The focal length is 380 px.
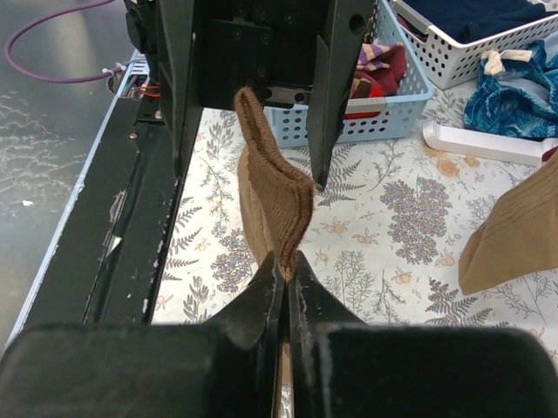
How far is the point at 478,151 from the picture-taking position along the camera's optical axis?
510 mm

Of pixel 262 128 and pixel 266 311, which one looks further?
pixel 262 128

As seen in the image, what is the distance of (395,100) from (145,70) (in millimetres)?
406

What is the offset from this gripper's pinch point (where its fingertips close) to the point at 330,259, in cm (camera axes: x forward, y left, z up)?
(28.2, -5.6, -3.9)

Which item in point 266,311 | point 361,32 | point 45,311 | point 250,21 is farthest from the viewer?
point 45,311

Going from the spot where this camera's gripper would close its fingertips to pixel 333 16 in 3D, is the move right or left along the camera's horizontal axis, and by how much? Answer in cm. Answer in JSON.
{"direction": "right", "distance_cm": 2.3}

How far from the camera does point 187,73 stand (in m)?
0.169

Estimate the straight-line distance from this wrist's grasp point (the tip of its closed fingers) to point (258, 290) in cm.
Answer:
4.9

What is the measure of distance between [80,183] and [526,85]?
65.2cm

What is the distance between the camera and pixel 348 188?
0.487 meters

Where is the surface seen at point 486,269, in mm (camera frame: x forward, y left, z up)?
(300, -169, -49)

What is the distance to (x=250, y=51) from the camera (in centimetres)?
21.1

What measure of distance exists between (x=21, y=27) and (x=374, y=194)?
2.270 feet

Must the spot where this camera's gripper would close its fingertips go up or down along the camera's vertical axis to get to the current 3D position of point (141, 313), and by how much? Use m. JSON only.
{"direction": "down", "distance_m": 0.089}

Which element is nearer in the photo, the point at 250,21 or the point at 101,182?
the point at 250,21

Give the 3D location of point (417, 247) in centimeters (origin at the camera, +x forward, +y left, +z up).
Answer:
(43.9, -16.3, -4.6)

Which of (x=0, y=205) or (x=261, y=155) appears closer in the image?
(x=261, y=155)

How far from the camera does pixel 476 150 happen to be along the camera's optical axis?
507mm

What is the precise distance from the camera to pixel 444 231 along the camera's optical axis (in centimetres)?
45.1

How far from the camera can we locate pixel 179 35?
0.170 m

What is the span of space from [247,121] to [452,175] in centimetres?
44.2

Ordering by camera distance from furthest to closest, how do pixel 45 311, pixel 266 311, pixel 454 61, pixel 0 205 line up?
pixel 454 61, pixel 0 205, pixel 45 311, pixel 266 311

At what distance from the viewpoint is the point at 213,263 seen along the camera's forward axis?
1.408ft

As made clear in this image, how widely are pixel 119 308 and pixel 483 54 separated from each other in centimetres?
59.5

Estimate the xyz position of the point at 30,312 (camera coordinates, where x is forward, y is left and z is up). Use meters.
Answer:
(0.395, 0.259, -0.108)

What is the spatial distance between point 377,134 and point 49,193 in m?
0.435

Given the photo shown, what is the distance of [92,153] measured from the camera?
1.694 ft
